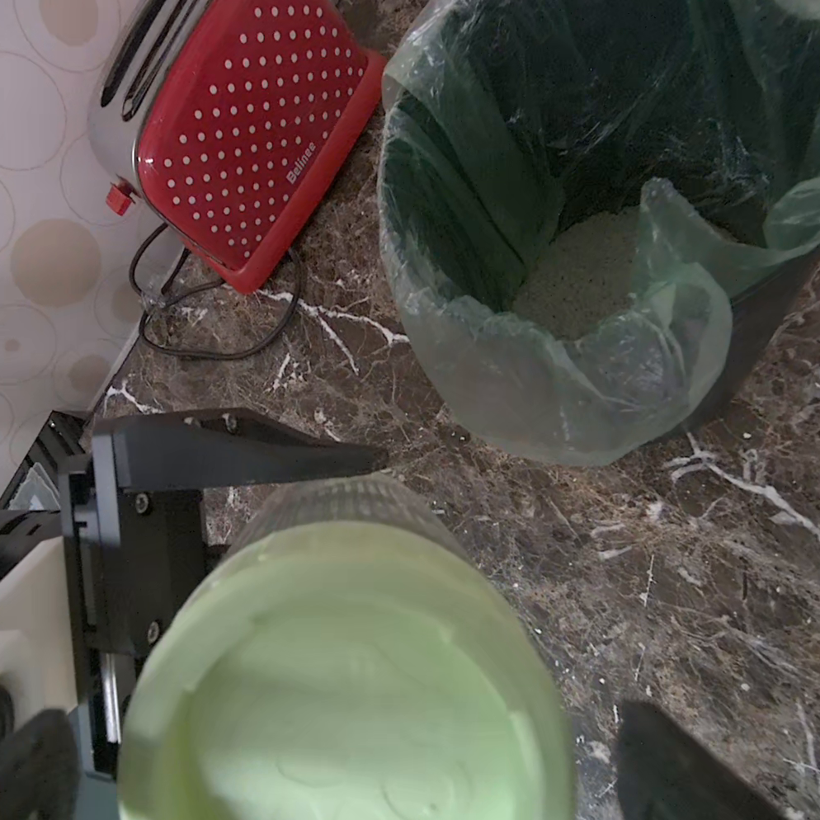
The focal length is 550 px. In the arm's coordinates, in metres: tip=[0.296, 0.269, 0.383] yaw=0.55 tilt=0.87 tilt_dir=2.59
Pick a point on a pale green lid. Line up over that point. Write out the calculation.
Pale green lid: pixel (344, 772)
Where the gripper would land: (347, 736)
Offset right in the image ≈ -0.001 m
Offset up in the image ≈ -0.005 m
Image right, in the arm's axes = (cos(yaw), sin(yaw)) = (cos(0.55), sin(0.55)) = (0.853, 0.523)
Image up, in the arm's axes = (-sin(yaw), cos(yaw)) = (-0.523, 0.853)
Move = offset right × image right + offset up × image up = -0.001 × (0.853, 0.523) + (-0.005) × (-0.523, 0.853) = (0.002, -0.005) m
New position = tip + move = (0.296, 0.269) + (0.002, -0.005) = (0.298, 0.264) m
Distance to move = √(0.002² + (-0.005)²) = 0.005 m
Lined up already (within 0.02 m)? 0.005 < 0.02, so yes
